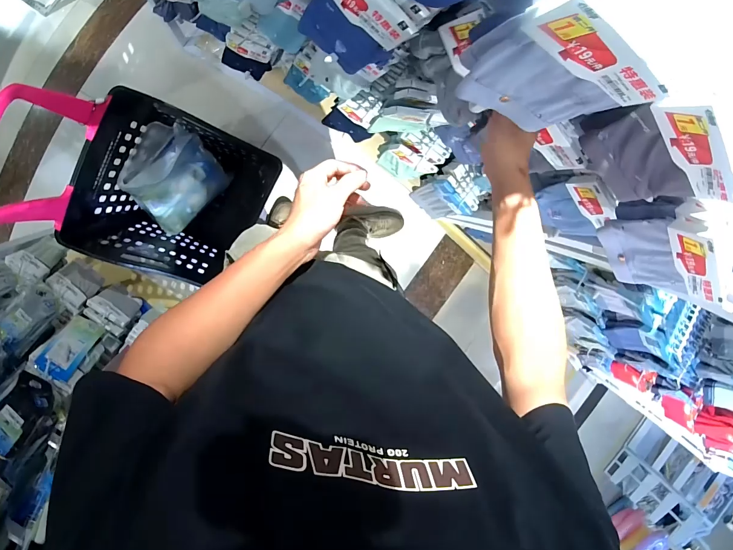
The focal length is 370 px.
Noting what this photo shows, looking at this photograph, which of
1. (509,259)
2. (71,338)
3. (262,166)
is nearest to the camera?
(509,259)

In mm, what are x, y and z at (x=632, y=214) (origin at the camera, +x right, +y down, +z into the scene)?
(341, -88, 381)

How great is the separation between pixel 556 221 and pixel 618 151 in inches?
13.59

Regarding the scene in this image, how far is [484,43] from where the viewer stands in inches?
10.35

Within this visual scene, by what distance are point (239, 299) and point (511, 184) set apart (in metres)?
0.323

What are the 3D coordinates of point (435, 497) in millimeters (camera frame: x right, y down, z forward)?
(47, 142, 206)

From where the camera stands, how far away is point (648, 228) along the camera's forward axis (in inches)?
13.96

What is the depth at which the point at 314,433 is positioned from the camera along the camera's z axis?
232 millimetres

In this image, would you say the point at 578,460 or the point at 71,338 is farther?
the point at 71,338

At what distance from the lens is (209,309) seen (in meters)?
0.351

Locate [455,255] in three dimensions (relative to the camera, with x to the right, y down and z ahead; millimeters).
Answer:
(424, -97, 1738)

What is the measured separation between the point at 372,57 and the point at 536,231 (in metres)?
0.305

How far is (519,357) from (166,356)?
371 mm

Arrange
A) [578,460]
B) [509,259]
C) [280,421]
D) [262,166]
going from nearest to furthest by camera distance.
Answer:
1. [280,421]
2. [578,460]
3. [509,259]
4. [262,166]

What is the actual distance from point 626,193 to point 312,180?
35.9 centimetres

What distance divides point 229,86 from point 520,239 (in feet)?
4.253

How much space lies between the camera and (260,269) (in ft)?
1.232

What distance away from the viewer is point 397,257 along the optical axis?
158.1 cm

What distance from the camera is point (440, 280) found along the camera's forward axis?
178.9 cm

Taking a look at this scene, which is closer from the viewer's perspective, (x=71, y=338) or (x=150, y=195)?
(x=71, y=338)

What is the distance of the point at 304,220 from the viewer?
15.54 inches

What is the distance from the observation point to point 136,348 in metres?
0.317

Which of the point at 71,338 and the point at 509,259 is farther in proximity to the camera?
the point at 71,338
